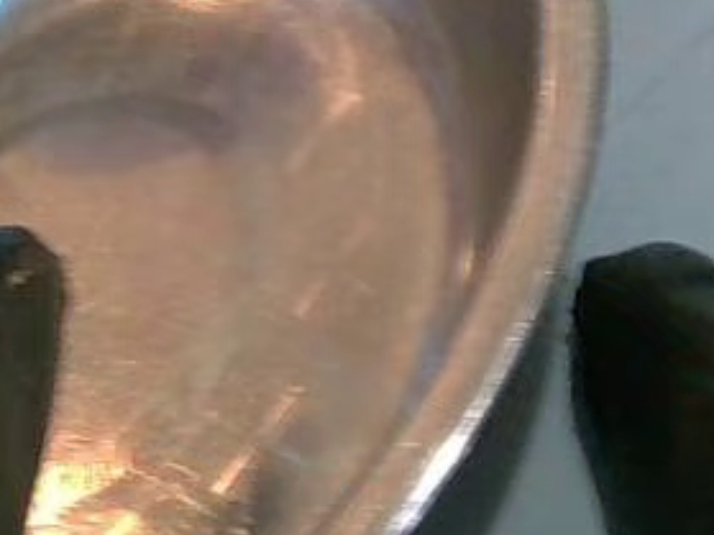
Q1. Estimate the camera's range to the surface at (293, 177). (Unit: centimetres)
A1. It's roughly 13.6 cm from the lens.

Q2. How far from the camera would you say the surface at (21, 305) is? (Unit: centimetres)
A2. I'd say 9.2 cm.

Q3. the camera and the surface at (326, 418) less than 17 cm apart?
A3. yes

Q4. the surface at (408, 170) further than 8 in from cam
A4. no

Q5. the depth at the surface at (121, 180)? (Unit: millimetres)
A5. I'd estimate 150 mm.

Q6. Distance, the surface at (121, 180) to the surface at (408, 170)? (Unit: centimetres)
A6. About 4.7 cm apart.

